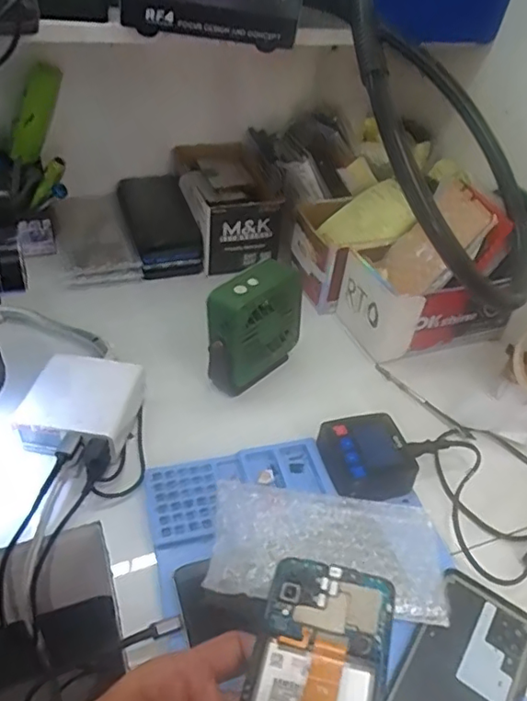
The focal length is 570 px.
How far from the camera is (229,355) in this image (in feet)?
1.72

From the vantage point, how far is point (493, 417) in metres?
0.55

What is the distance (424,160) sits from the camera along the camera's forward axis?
2.375ft

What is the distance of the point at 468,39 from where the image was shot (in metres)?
0.60

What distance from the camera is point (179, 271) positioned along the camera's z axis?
0.70 metres

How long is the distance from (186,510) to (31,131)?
0.48 metres

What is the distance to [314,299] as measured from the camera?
688 millimetres

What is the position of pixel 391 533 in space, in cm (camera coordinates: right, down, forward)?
(9.8, 14.0, 43.6)

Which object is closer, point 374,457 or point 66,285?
point 374,457

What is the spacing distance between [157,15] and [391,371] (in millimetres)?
398

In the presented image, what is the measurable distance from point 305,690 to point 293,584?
0.191 feet

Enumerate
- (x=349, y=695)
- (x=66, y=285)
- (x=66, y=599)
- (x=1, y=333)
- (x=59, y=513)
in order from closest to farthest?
(x=349, y=695)
(x=59, y=513)
(x=66, y=599)
(x=1, y=333)
(x=66, y=285)

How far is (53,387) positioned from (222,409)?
16.3cm

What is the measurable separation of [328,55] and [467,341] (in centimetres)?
41.8

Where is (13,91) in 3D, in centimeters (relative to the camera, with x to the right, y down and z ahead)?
(-27.0, -28.0, 61.6)

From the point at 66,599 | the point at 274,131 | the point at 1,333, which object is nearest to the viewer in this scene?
the point at 66,599

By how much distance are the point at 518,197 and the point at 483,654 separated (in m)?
0.41

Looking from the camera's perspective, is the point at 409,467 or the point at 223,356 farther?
the point at 223,356

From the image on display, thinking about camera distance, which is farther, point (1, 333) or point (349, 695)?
point (1, 333)

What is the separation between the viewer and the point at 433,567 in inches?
16.46

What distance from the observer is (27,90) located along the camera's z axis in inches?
23.75

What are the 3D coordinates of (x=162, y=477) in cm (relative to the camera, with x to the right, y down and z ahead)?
(-8.3, 10.4, 46.9)

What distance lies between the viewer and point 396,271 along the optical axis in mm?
596
